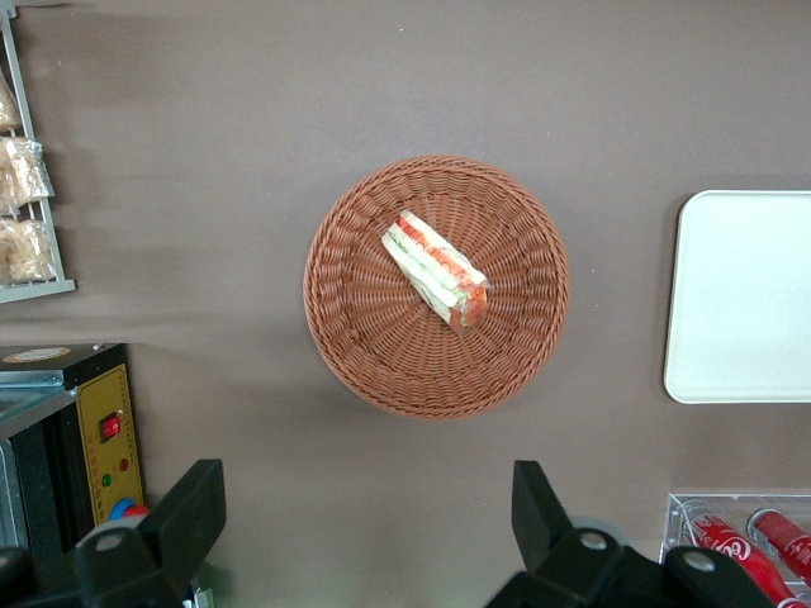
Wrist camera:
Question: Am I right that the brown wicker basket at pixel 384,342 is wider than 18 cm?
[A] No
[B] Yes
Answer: B

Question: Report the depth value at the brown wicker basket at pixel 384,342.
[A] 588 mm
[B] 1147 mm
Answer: A

